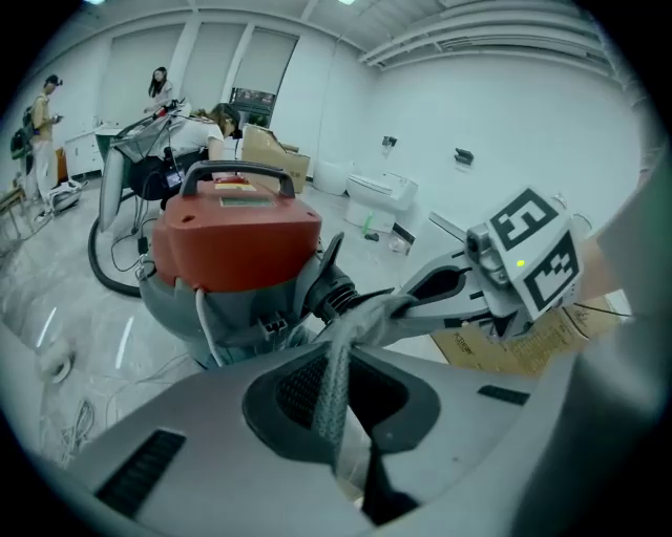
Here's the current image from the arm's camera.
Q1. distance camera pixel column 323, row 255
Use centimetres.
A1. around 16.5 cm

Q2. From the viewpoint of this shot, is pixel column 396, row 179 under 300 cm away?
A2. yes

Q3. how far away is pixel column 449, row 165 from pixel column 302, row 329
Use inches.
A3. around 75.4 in

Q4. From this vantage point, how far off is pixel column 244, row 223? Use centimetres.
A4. around 11.2 cm

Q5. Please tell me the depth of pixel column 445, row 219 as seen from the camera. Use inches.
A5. around 24.3 in

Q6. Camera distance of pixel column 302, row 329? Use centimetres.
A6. around 40.5 cm

